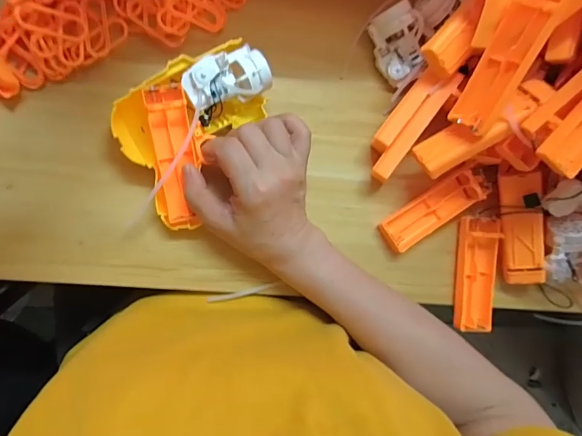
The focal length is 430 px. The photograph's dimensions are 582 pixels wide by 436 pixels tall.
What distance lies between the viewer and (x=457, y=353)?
0.36m

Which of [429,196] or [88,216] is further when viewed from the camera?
[429,196]

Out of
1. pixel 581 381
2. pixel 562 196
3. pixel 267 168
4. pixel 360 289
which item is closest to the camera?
pixel 267 168

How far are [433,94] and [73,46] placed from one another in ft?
1.01

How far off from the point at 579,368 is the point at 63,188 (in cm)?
138.5

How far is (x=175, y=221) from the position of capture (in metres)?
0.35

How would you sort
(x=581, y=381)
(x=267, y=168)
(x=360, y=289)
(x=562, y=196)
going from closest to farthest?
(x=267, y=168)
(x=360, y=289)
(x=562, y=196)
(x=581, y=381)

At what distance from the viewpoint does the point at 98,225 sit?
0.35m

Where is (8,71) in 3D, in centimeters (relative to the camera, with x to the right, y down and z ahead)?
(-22.5, -11.7, 31.0)

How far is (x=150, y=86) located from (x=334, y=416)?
0.27 metres

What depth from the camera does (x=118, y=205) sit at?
0.36 metres

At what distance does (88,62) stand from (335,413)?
0.32 m

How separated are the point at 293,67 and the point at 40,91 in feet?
0.74

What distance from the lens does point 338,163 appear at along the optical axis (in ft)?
1.36

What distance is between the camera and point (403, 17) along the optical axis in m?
0.38

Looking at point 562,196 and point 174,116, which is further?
point 562,196

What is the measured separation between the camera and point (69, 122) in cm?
34.7

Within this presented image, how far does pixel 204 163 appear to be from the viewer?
352mm

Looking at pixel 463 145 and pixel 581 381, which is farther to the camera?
pixel 581 381

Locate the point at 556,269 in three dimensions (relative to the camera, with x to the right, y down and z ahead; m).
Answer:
(0.249, 0.048, 0.443)

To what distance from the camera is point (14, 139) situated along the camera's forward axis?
1.083ft

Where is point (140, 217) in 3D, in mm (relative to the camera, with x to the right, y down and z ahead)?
(-133, -1, 361)

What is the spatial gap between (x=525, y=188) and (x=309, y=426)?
0.962ft
